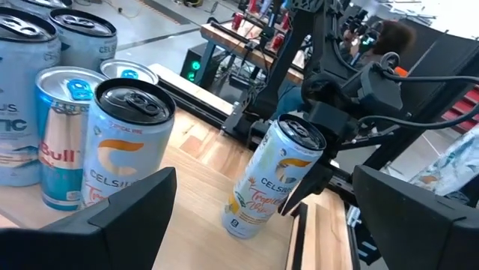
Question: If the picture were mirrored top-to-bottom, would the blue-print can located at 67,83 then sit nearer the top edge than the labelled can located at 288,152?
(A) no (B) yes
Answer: A

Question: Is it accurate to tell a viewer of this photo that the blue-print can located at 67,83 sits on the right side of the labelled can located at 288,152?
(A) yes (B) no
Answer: B

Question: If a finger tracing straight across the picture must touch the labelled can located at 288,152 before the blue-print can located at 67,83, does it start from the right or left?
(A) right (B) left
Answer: A

